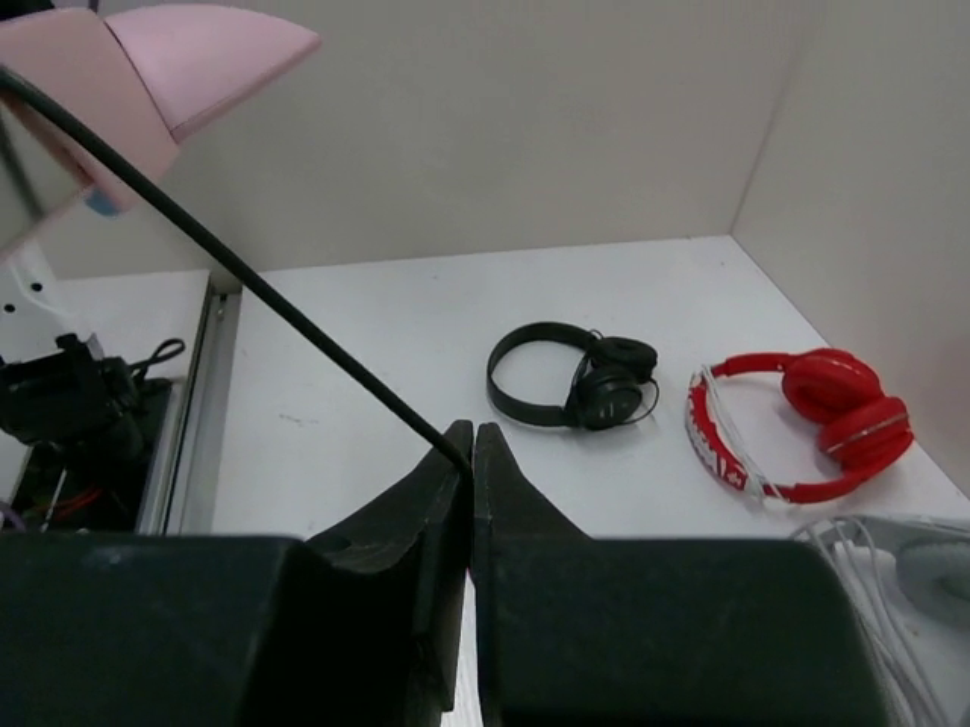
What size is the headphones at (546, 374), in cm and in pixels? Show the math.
Real size: about 17.6 cm
Endpoints: (486, 371), (651, 381)
Size in pixels = sqrt((651 - 486)^2 + (381 - 371)^2) = 165 px
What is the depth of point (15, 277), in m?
0.395
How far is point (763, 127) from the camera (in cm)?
78.5
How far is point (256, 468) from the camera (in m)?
0.547
